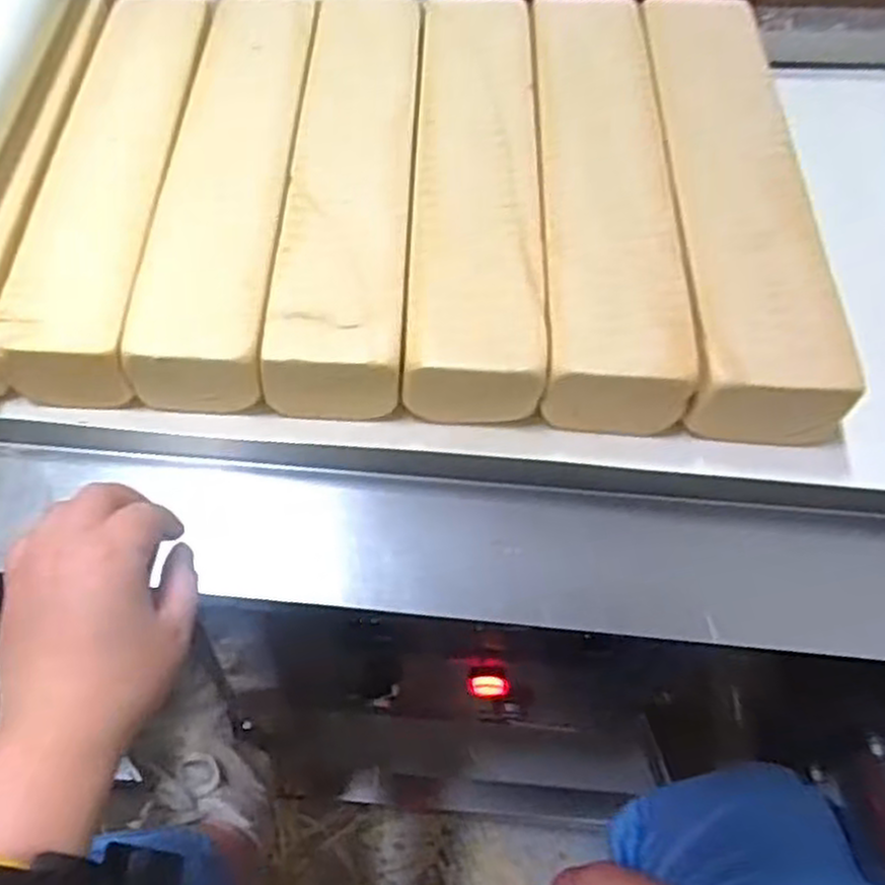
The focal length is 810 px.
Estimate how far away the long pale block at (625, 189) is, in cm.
52.4
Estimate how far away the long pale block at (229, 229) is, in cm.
54.4
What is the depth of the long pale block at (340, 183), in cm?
53.9
